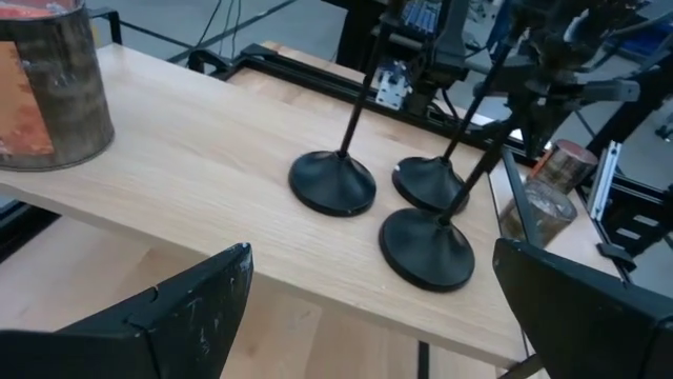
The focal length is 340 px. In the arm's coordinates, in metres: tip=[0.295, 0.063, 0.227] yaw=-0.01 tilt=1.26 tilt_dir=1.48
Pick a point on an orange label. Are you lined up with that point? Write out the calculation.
Orange label: at (24, 136)
Where the gripper would land if it went straight down: (316, 369)
Error right in the image ≈ -0.177 m
Error up in the image ≈ 0.091 m
Image right, in the arm's axes = (cos(yaw), sin(yaw)) = (cos(-0.01), sin(-0.01)) = (1.000, -0.010)
Image up, in the arm's axes = (-sin(yaw), cos(yaw)) = (0.010, 1.000)
Move = error right × image right + error up × image up = -0.177 × (1.000, -0.010) + 0.091 × (0.010, 1.000) = (-0.176, 0.093) m
Target = tip + move = (0.295, 0.063) + (-0.176, 0.093) = (0.119, 0.156) m
Length of the move = √((-0.176)² + 0.093²) = 0.199 m
Lined up (within 0.02 m)? 0.199 ≥ 0.02, so no
